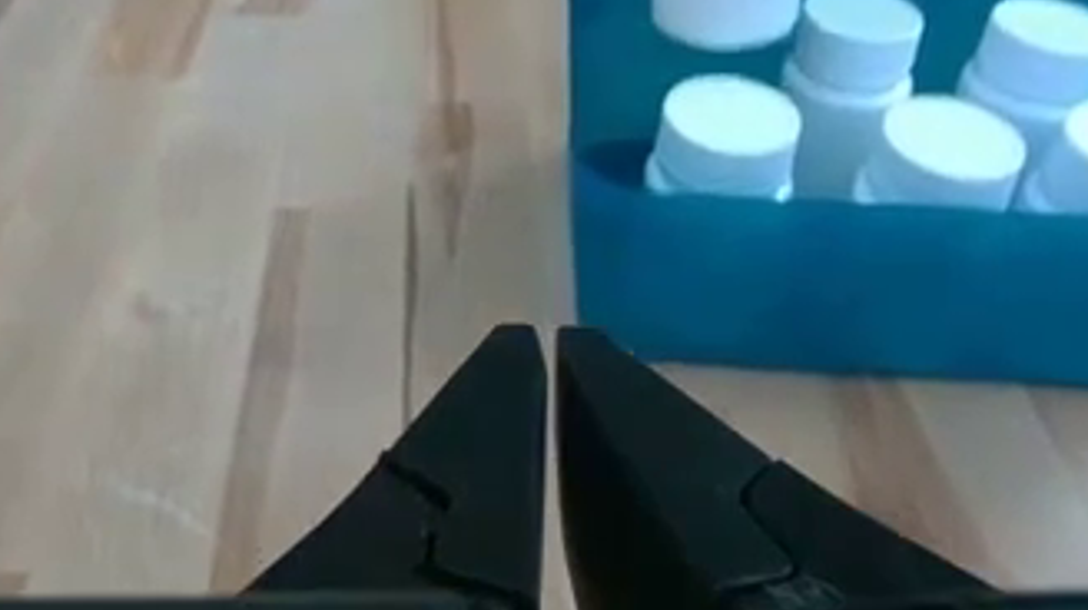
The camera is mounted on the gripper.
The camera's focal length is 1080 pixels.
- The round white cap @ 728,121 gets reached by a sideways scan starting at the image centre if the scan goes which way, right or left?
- right
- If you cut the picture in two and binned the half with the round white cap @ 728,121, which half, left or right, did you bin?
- right
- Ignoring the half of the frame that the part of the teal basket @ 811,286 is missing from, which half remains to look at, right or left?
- right
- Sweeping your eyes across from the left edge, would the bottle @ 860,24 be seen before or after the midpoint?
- after
